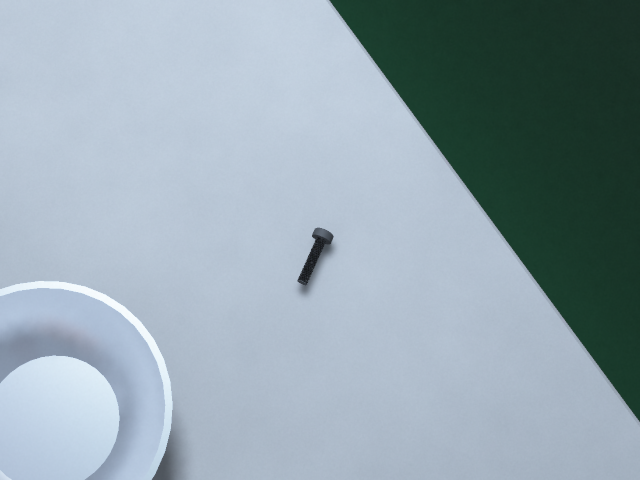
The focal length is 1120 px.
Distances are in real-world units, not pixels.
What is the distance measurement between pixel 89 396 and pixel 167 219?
88 mm

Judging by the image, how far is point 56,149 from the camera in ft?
1.73

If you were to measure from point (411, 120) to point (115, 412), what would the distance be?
0.633ft

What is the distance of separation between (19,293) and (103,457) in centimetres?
7.9

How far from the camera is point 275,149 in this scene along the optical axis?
0.53 meters

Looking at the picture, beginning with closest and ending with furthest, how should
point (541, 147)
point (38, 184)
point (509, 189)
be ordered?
1. point (38, 184)
2. point (541, 147)
3. point (509, 189)

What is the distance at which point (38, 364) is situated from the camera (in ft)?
1.62

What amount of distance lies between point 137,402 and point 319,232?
4.34 inches

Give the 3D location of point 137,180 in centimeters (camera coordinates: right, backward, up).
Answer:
(-8.5, -52.4, 2.8)

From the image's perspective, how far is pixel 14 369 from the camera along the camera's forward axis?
49.2cm

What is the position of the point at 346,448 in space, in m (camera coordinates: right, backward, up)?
(0.012, -0.487, -0.091)

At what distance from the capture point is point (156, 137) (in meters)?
0.53

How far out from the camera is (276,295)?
50.7 centimetres

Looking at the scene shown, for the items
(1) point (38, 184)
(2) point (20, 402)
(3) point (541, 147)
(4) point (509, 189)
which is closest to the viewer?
(2) point (20, 402)

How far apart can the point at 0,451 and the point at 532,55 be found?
46.6 centimetres

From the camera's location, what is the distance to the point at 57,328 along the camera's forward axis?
1.608ft

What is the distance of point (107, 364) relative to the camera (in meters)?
0.49

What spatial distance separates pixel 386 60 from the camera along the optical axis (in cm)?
106.5

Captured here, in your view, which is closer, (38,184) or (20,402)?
(20,402)

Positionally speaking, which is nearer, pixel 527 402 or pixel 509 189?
pixel 527 402

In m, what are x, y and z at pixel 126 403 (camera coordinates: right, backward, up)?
(-0.084, -0.486, -0.071)

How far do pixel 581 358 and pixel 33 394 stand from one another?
0.24 meters

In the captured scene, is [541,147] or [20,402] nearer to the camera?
[20,402]
